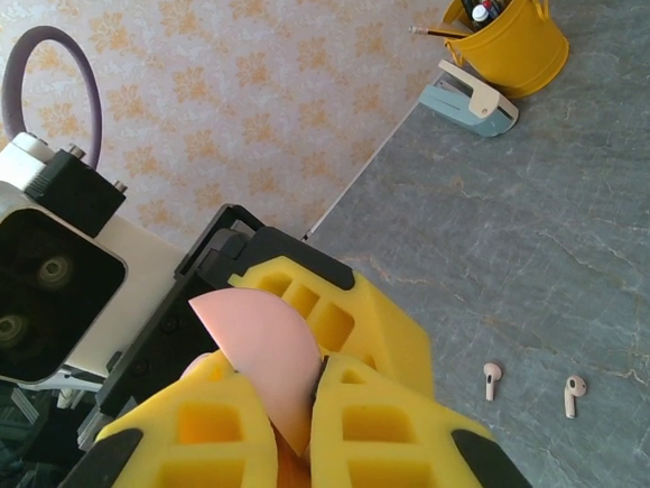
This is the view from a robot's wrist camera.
The earbud at <576, 387> — depth?
A: 0.178 meters
B: 0.347 meters
B
what's the side-to-side gap from the fingers to the earbud at <576, 387>
A: 0.224 meters to the right
B: 0.224 meters to the left
A
Would you say the end effector should go up or down, in its camera view, to point directly at the earbud at <576, 387>?
A: down
B: up
A
